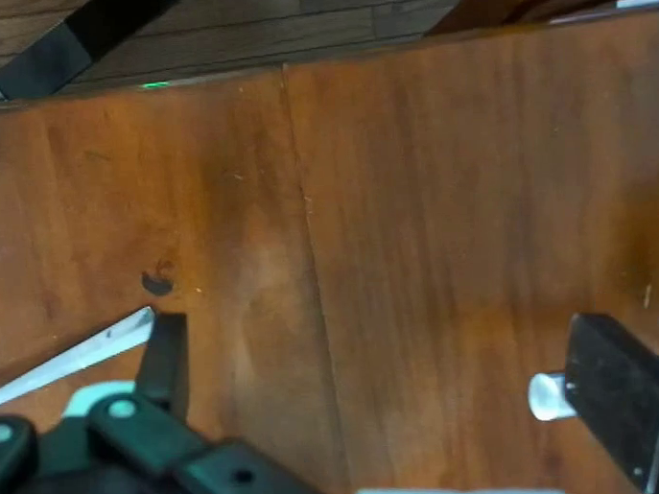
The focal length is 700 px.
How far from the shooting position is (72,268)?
405 mm

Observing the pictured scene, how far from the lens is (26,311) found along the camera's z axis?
15.78 inches

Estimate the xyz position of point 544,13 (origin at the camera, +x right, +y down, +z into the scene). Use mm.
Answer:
(136, -150, 476)

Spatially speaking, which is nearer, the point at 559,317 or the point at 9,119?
the point at 9,119

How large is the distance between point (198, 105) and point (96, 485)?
1.088ft

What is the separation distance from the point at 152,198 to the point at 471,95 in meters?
0.207

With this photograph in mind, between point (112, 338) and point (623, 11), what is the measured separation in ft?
1.243

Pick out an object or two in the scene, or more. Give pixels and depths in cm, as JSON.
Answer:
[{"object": "fork", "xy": [13, 394], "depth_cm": 40.1}]

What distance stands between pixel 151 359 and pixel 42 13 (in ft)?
3.880

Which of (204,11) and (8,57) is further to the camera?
(204,11)

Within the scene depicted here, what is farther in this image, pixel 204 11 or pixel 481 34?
pixel 204 11

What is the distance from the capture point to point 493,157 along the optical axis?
0.459 metres

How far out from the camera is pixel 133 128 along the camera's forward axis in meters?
0.405

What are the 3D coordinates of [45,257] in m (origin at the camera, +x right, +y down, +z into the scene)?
(-0.168, 0.006, 0.400)

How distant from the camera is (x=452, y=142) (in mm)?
452

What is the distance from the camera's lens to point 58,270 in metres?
0.403

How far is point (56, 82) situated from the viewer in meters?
1.087

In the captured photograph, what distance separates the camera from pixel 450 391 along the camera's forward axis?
1.540 ft
